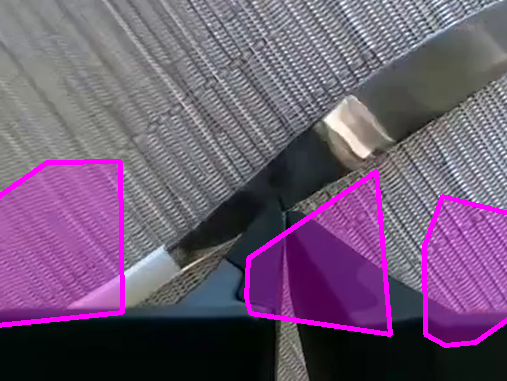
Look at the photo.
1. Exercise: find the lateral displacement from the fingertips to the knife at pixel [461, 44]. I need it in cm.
right by 4.6
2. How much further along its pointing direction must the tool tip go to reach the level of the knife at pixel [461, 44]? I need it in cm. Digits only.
1.5
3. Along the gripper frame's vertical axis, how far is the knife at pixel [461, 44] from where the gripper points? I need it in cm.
up by 4.6
